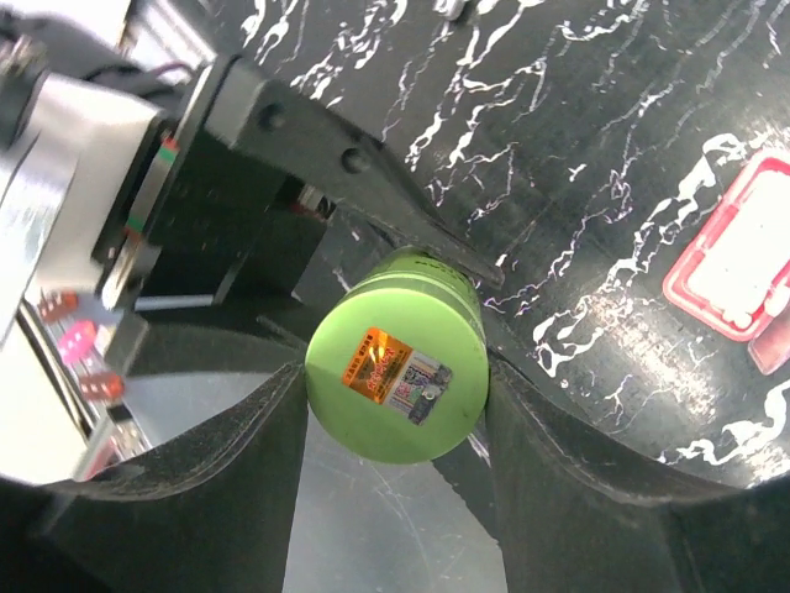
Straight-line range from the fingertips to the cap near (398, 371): 0.7 cm.
